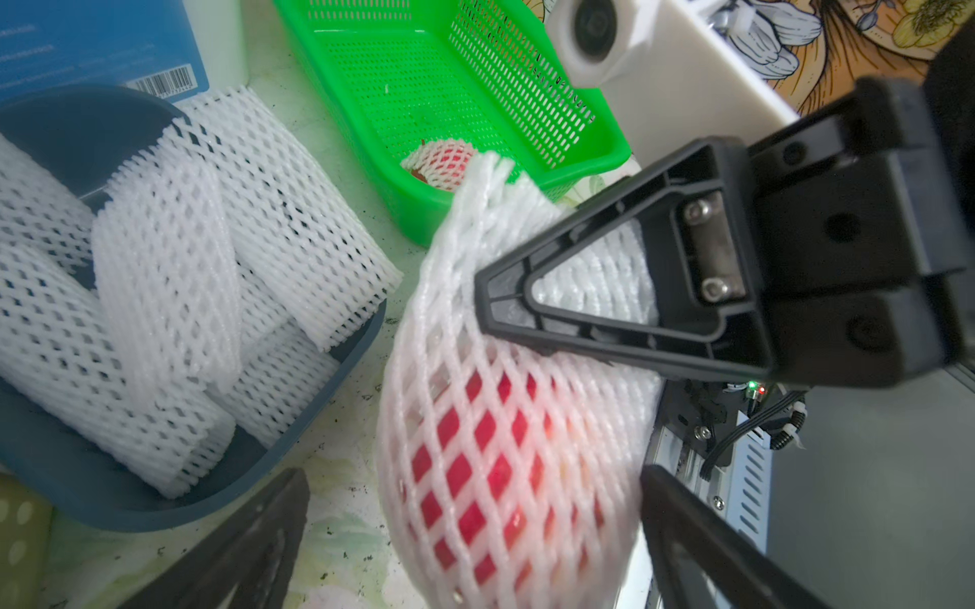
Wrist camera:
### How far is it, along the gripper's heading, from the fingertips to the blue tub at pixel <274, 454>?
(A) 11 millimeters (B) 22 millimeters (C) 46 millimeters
(C)

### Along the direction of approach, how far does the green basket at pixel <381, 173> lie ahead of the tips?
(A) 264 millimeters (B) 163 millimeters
(B)

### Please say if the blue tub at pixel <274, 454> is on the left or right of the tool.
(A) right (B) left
(B)

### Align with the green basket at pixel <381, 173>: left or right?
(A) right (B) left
(B)

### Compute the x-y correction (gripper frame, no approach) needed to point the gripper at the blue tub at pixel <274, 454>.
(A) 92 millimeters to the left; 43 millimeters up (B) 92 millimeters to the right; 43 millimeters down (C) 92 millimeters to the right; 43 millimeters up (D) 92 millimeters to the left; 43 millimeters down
(D)

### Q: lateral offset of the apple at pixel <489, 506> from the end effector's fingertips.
2 millimeters to the right

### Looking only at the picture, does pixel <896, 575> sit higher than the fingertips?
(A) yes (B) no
(B)

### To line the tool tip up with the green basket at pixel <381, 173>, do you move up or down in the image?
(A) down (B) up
(B)

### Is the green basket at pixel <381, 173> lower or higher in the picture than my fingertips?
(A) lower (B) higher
(B)

